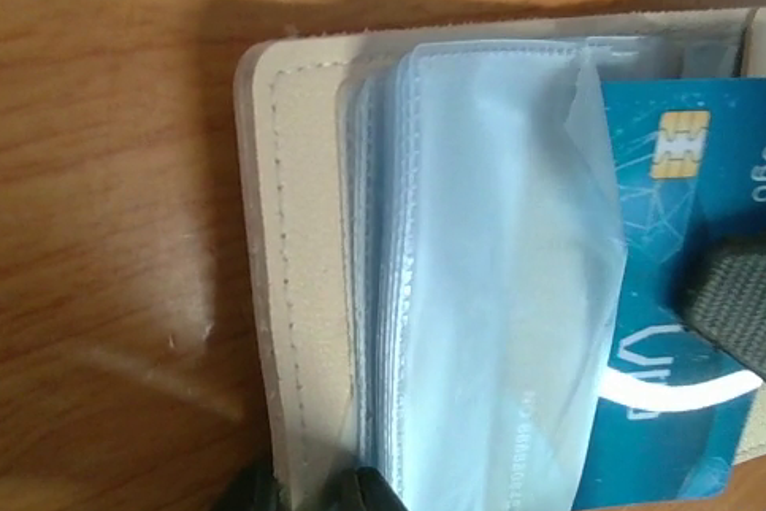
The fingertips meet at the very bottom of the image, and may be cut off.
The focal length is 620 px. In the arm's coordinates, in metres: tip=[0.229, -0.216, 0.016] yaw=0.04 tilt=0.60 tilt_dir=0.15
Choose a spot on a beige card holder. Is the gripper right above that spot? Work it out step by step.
Beige card holder: at (291, 80)
Where the gripper would land: (306, 506)
Gap right in the picture ≈ -0.001 m
Gap up in the picture ≈ 0.062 m
Picture right, in the arm's axes = (cos(yaw), sin(yaw)) = (cos(0.04), sin(0.04)) = (0.999, 0.040)
Picture up, in the arm's axes = (-sin(yaw), cos(yaw)) = (-0.040, 0.999)
Move = gap right × picture right + gap up × picture up = -0.001 × (0.999, 0.040) + 0.062 × (-0.040, 0.999) = (-0.003, 0.062) m
Target = tip + move = (0.229, -0.216) + (-0.003, 0.062) = (0.226, -0.154) m
Length of the move = √((-0.003)² + 0.062²) = 0.062 m
Lined up (within 0.02 m)? 0.062 ≥ 0.02, so no
